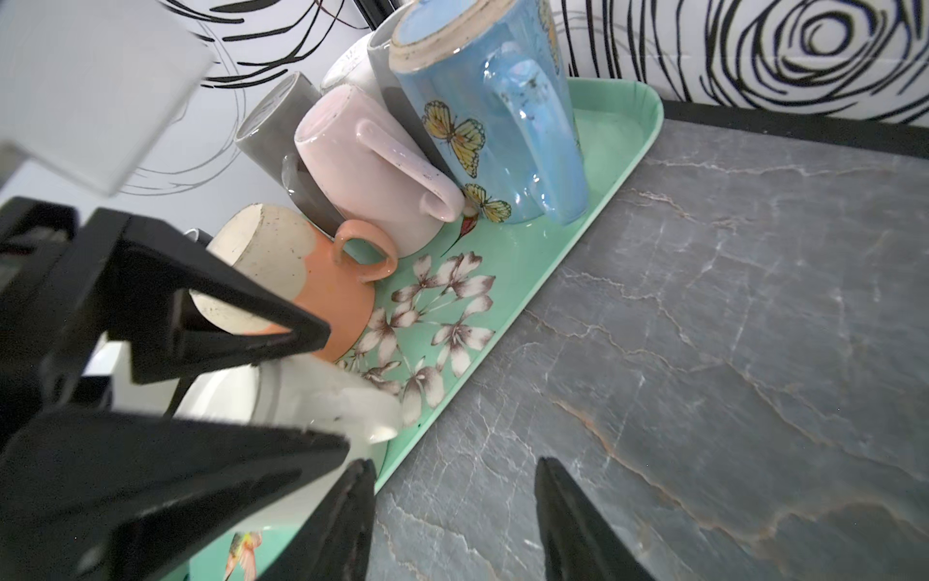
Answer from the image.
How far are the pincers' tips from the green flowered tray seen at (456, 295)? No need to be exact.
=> approx. 0.13 metres
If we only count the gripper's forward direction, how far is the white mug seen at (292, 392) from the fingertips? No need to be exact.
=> approx. 0.05 metres
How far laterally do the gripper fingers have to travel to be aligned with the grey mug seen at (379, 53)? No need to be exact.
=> left by 0.05 metres
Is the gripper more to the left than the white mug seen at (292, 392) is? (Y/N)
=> N
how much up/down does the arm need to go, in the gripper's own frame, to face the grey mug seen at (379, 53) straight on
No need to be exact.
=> up by 0.12 metres
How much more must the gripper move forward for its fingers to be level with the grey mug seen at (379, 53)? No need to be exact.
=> approx. 0.21 metres
